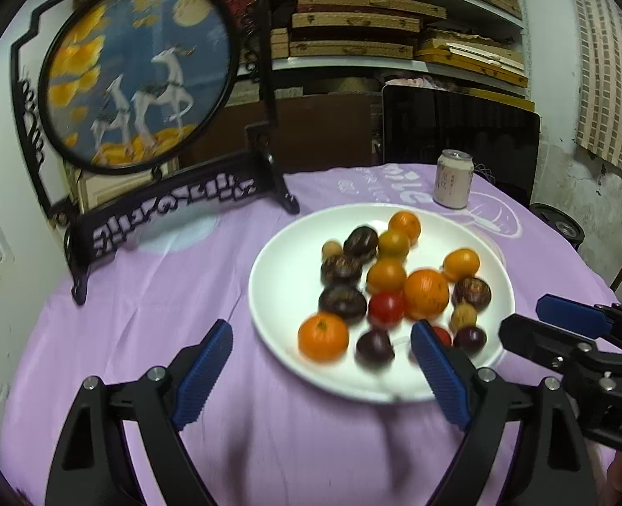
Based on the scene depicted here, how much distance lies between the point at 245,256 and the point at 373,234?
0.517 feet

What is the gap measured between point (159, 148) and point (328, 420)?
0.381m

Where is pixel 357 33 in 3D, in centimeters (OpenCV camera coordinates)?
(18.6, -93.5, 78.5)

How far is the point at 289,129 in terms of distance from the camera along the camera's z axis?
0.969 m

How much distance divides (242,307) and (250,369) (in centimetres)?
7.2

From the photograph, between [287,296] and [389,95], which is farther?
[389,95]

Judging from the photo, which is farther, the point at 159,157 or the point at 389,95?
the point at 389,95

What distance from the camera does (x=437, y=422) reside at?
0.141 m

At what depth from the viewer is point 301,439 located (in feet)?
0.476

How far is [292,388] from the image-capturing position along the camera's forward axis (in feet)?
0.585

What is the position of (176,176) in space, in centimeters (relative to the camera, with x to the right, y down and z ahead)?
(-20.2, -11.3, 33.6)

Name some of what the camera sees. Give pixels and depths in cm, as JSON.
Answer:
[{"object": "white plate", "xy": [279, 279], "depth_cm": 25.5}, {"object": "big orange", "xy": [426, 294], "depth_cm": 19.4}, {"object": "black stand", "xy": [141, 78], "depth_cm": 22.7}, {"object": "drink can", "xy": [453, 179], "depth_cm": 35.5}]

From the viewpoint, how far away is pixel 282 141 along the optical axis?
99.5cm

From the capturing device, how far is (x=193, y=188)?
1.232 ft

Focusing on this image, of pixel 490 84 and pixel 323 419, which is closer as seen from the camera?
pixel 323 419

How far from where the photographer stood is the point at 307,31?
2.489 ft

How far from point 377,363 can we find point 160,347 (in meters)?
0.200

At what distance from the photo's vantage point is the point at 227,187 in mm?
398
